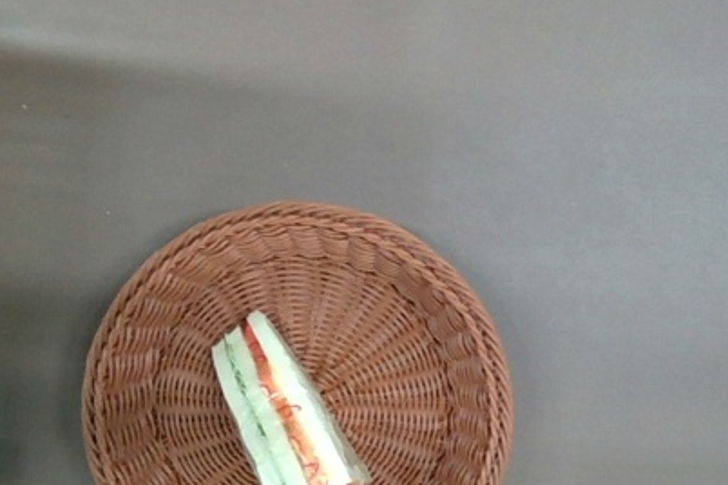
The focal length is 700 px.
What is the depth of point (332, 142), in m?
0.512
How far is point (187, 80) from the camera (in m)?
0.506
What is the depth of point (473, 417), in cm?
50.2
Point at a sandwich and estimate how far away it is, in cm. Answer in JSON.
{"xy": [287, 422], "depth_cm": 43.9}
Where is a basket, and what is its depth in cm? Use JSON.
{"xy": [138, 429], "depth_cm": 51.4}
